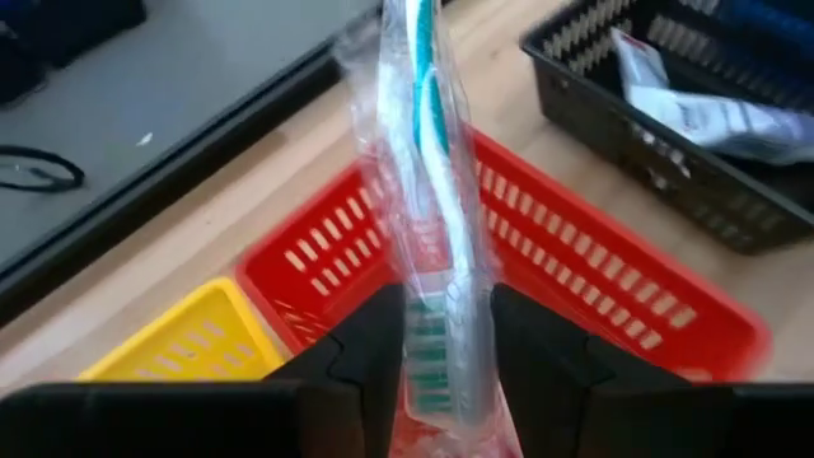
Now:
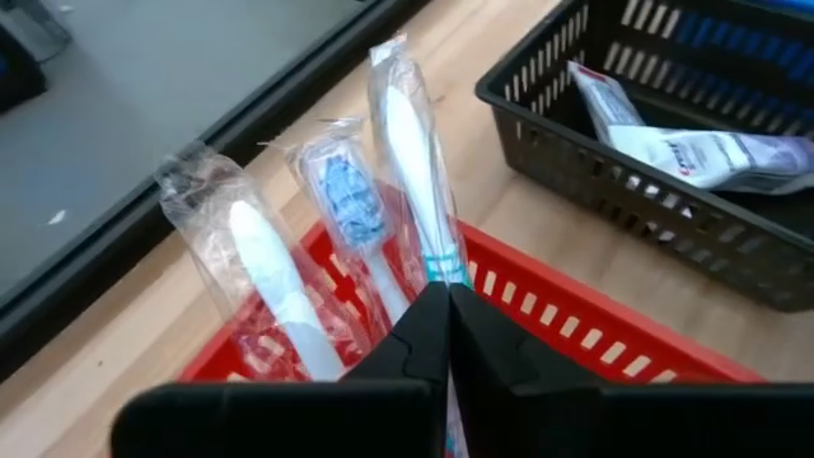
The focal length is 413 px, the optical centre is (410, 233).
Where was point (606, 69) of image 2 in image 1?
[649, 39]
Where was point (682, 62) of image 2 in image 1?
[719, 39]
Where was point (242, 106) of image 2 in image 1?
[330, 40]
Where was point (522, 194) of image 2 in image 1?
[550, 138]
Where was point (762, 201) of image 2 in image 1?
[765, 170]
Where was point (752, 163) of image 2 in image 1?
[749, 129]
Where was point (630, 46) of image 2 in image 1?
[671, 19]
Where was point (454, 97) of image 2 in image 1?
[506, 52]
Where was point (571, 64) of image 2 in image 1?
[615, 30]
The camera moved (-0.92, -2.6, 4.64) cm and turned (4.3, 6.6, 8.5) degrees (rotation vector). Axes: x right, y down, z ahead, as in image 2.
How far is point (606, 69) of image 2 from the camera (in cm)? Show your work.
Match in image 1: (649, 39)
Lens distortion: small
Corrected for the turn = (649, 39) rotated by (-4.3, -6.6, -8.5) degrees = (557, 58)
Shift in x = 557 - 606 = -49 px
Pixels from centre = 557 - 410 = 147 px
Depth = (focal length * move right - pixels from centre * move ahead) / shift = (413 * (-0.92) - 147 * 4.64) / (-49) = (-379.96 - 682.08) / (-49) = -1062.04 / (-49) = 21.7 cm
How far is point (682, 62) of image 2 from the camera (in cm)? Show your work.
Match in image 1: (719, 39)
Lens distortion: small
Corrected for the turn = (719, 39) rotated by (-4.3, -6.6, -8.5) degrees = (616, 52)
Shift in x = 616 - 682 = -66 px
Pixels from centre = 616 - 410 = 206 px
Depth = (focal length * move right - pixels from centre * move ahead) / shift = (413 * (-0.92) - 206 * 4.64) / (-66) = (-379.96 - 955.84) / (-66) = -1335.8 / (-66) = 20.2 cm
